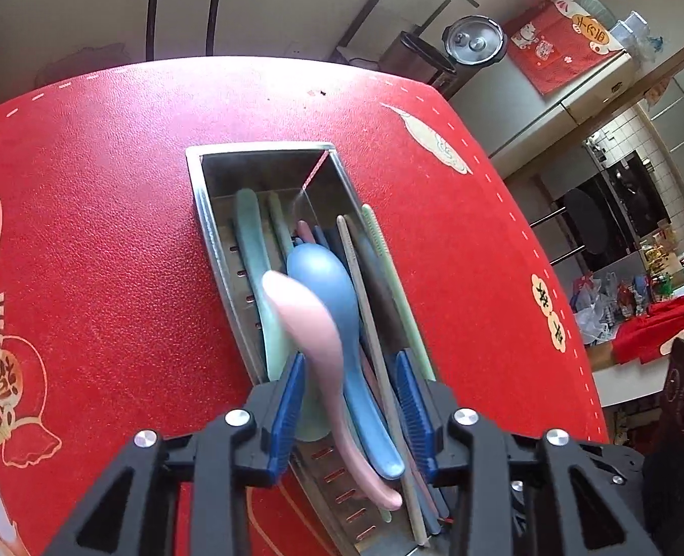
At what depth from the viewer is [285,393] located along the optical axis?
9.3 cm

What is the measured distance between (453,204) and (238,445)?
1.030ft

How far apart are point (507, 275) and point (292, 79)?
31.7 centimetres

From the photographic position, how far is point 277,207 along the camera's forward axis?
0.651 feet

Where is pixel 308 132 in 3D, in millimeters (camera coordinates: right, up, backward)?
(-29, 127, -251)

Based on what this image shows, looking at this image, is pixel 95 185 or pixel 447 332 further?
pixel 447 332

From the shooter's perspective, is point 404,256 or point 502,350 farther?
point 502,350

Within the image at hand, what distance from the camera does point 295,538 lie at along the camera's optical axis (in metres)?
0.127

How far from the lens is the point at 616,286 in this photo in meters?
2.228

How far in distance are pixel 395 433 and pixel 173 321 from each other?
5.52 inches

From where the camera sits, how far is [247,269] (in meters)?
0.174

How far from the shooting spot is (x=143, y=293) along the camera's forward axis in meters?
0.143

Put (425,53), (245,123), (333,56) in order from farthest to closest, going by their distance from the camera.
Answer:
(333,56)
(425,53)
(245,123)

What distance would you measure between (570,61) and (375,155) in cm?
152.7

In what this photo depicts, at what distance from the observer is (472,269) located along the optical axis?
0.289m

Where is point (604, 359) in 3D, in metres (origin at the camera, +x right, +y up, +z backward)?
(1.945, -0.595, -1.643)

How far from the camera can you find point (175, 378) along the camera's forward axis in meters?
0.136

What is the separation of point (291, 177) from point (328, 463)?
17.9 cm

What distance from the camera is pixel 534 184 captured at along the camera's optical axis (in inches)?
111.35

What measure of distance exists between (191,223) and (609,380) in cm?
269.3

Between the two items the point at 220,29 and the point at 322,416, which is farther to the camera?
the point at 220,29

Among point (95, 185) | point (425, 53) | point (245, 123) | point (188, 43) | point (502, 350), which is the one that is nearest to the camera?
point (95, 185)

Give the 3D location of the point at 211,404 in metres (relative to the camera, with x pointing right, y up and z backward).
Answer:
(-0.067, -0.064, -0.140)
